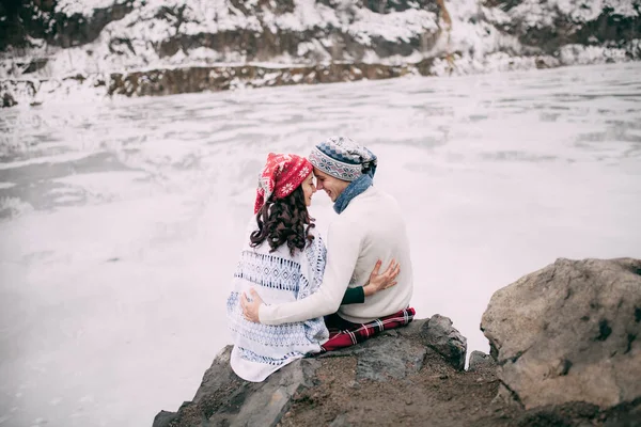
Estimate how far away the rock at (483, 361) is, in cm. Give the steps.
Endpoints: (468, 364), (495, 364)
True size ≈ 14.6 cm
Apparent size = 495 − 468 = 27 px
Focal length ≈ 490 px
Depth = focal length × true size / apparent size = 490 × 14.6 / 27 = 265.0 cm
